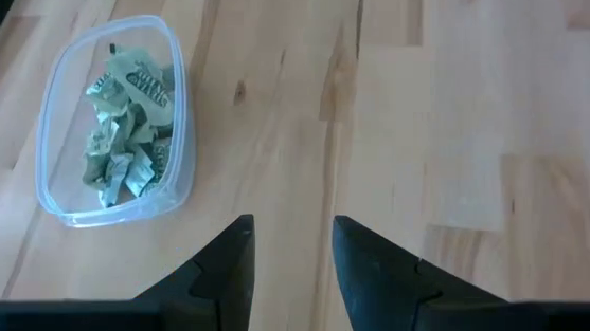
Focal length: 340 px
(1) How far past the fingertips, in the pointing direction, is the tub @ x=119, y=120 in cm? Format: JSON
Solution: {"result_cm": 11.7}
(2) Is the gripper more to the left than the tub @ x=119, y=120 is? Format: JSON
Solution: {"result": false}
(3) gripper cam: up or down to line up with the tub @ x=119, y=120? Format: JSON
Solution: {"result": "up"}
